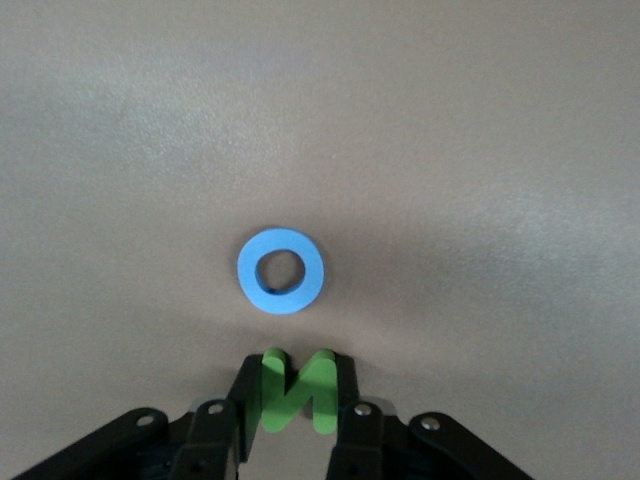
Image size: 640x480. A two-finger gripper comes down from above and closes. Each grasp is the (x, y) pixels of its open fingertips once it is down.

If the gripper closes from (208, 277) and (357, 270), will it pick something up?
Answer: Yes

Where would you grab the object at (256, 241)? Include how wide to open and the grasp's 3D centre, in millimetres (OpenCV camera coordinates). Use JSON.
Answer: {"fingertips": [[216, 237], [345, 301]], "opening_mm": 56, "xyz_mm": [-16, 10, 150]}

